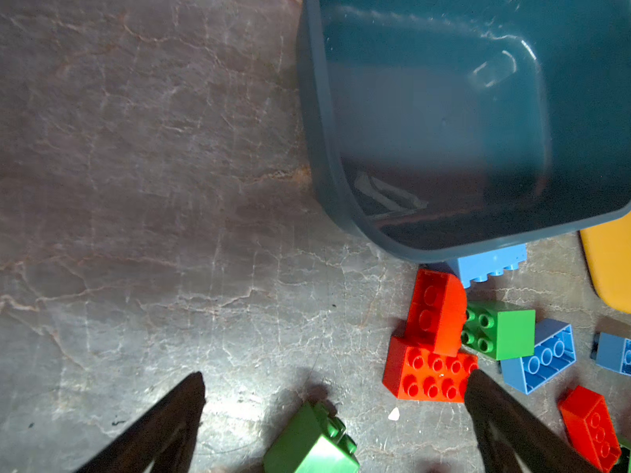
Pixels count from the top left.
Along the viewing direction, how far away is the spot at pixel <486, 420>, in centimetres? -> 7.9
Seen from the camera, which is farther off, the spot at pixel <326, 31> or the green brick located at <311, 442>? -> spot at pixel <326, 31>
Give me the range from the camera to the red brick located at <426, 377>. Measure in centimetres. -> 17.4
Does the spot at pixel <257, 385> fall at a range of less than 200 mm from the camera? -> yes
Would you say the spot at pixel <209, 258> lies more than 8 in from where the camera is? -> no
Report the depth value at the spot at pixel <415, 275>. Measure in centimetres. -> 19.4
